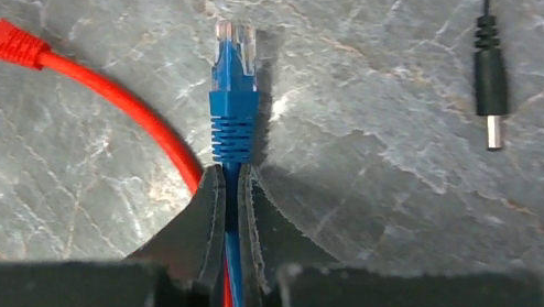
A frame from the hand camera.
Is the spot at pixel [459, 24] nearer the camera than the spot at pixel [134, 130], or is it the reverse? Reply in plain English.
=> The spot at pixel [459, 24] is closer.
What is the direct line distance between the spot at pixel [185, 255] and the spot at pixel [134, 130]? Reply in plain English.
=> Roughly 99 millimeters in a straight line.
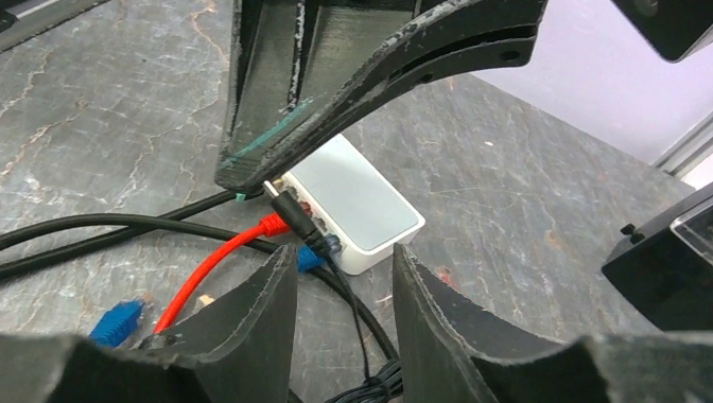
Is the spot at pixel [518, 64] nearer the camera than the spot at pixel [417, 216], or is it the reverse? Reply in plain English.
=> The spot at pixel [518, 64] is closer.
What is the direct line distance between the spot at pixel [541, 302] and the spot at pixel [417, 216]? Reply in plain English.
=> Roughly 118 millimeters in a straight line.
